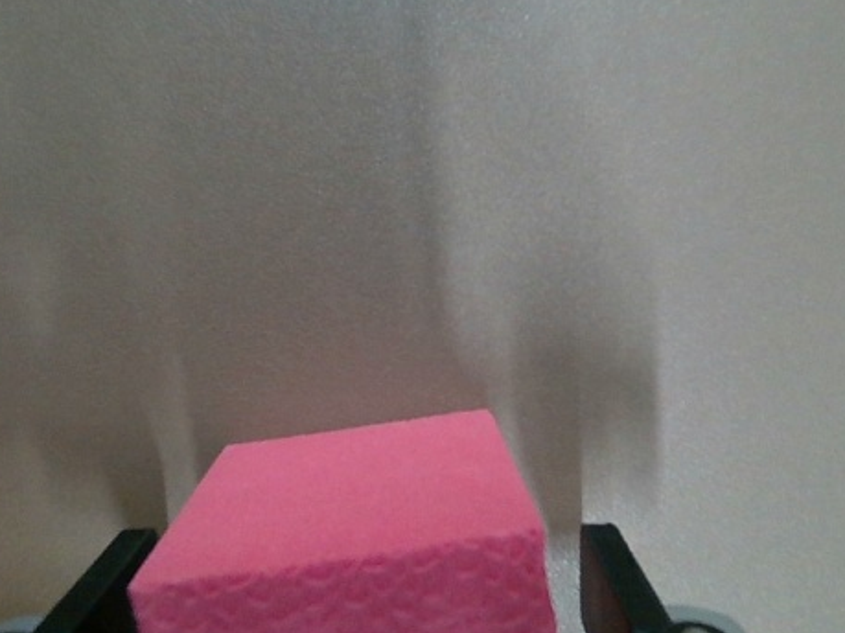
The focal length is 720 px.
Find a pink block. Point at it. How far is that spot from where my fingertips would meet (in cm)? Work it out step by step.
Where the fingertips would meet: at (371, 534), depth ≈ 16.4 cm
Pink block: at (347, 571), depth ≈ 9.9 cm
Forward = object depth - fingertip depth = 9.9 - 16.4 = -6.5 cm
Right of the fingertips ≈ 0.1 cm
Down from the fingertips ≈ -1.8 cm
Distance = √(forward² + right² + down²) = √((-6.5)² + 0.1² + (-1.8)²) = 6.7 cm
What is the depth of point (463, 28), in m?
0.149
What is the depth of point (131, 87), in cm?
14.9
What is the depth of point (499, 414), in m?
0.156
